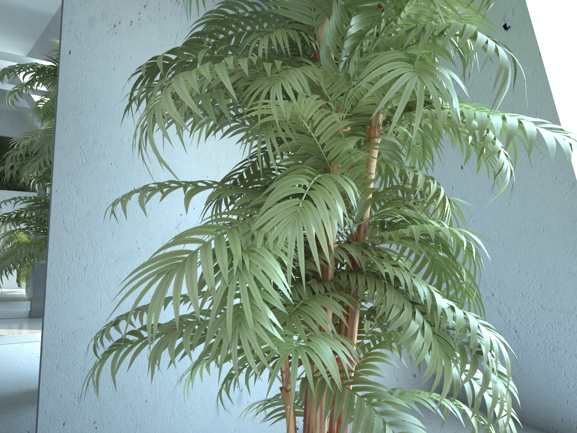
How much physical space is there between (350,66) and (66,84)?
1.22m

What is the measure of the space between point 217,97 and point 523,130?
54cm

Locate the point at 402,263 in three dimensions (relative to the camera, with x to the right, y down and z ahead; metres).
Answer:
(0.30, 0.12, 1.29)

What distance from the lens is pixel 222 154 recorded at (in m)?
2.13

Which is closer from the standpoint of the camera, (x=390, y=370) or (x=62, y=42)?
(x=62, y=42)

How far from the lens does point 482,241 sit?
2087 millimetres

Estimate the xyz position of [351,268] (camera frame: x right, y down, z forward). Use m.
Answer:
(0.14, 0.11, 1.10)

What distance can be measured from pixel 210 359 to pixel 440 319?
458mm

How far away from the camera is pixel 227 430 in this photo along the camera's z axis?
216 centimetres

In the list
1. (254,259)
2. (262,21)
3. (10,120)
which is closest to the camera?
(254,259)

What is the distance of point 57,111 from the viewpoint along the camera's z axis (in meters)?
1.74

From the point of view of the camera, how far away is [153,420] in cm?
197

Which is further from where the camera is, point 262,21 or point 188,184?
point 262,21

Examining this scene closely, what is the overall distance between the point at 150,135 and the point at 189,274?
20 cm

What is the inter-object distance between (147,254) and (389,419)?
1537 mm

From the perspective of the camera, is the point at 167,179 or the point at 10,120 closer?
the point at 10,120

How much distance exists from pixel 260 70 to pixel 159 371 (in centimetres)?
147

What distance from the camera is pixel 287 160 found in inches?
39.3

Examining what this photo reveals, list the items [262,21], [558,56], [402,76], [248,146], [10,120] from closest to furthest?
[402,76], [262,21], [558,56], [10,120], [248,146]

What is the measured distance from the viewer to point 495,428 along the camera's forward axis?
2529 mm

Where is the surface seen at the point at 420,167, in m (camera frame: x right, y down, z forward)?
(0.36, -0.14, 1.38)

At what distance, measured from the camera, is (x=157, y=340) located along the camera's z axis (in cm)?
197

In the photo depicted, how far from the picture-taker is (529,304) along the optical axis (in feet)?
6.91
